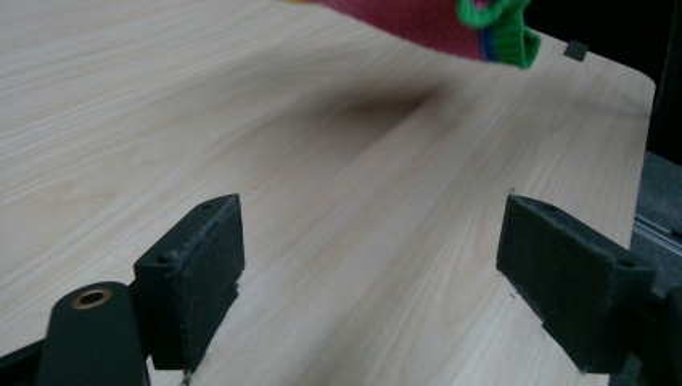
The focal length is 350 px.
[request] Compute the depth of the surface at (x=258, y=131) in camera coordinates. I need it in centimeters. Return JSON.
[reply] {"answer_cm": 22.6}
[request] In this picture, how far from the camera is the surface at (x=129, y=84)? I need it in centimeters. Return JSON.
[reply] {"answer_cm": 23.8}
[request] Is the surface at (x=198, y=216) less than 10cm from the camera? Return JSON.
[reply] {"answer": true}
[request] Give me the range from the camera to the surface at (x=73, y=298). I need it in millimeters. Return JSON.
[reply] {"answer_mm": 63}
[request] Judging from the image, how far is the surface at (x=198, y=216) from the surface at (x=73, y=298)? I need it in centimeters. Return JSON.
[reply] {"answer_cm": 2.8}
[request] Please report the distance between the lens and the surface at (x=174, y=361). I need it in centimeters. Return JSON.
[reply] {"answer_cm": 6.9}
